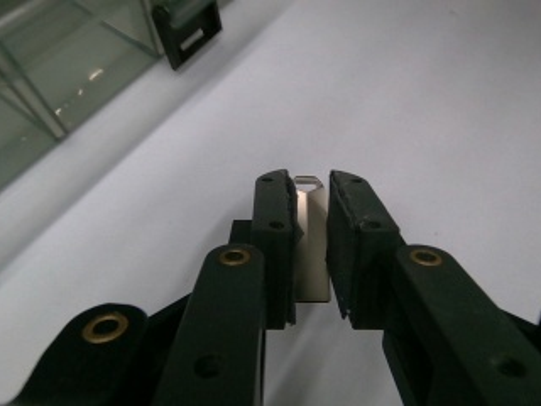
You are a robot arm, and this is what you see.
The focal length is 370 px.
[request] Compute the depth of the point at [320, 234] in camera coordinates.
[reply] 92 mm from the camera.
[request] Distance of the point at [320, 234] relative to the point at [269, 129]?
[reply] They're about 58 mm apart.
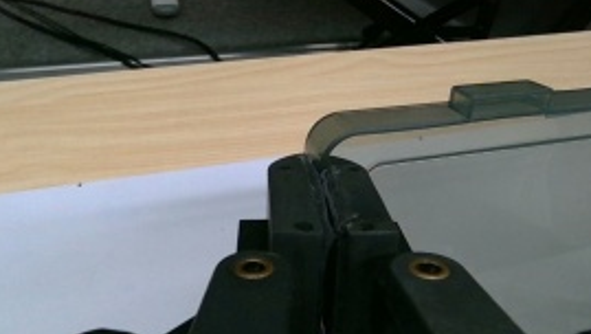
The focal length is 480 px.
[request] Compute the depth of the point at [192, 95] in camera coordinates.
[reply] 320 mm from the camera.
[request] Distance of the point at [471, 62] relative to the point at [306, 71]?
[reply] They're about 136 mm apart.
